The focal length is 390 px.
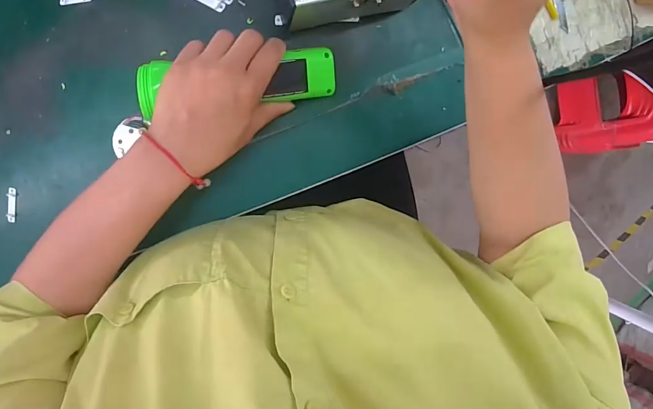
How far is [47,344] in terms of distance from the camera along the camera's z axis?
0.649 feet

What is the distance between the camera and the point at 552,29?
379 millimetres

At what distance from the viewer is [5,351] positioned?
180 millimetres

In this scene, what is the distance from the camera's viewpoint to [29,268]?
0.758ft

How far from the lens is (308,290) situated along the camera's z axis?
0.798 feet

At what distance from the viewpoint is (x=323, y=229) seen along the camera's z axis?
0.295 meters

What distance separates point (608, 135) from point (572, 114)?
170 millimetres

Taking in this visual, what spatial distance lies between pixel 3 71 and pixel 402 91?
1.334ft

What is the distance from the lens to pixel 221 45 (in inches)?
10.67

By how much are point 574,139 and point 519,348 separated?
1.121 meters

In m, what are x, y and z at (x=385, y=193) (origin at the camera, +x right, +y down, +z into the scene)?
(0.078, -0.013, 0.514)

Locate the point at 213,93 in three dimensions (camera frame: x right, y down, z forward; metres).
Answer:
(-0.077, -0.076, 0.255)

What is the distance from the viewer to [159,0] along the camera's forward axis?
0.989 feet

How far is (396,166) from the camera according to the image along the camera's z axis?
1.831 ft

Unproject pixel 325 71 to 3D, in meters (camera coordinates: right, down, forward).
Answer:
(0.001, -0.110, 0.311)

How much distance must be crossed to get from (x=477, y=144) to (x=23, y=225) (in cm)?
42.5
